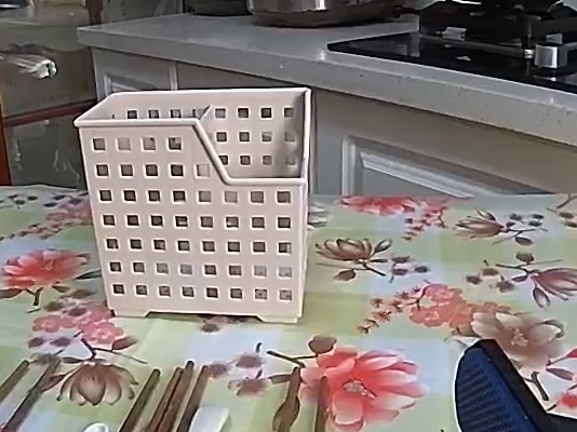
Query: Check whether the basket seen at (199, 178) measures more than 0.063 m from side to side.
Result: yes
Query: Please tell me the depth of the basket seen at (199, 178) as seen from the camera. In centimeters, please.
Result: 43 cm
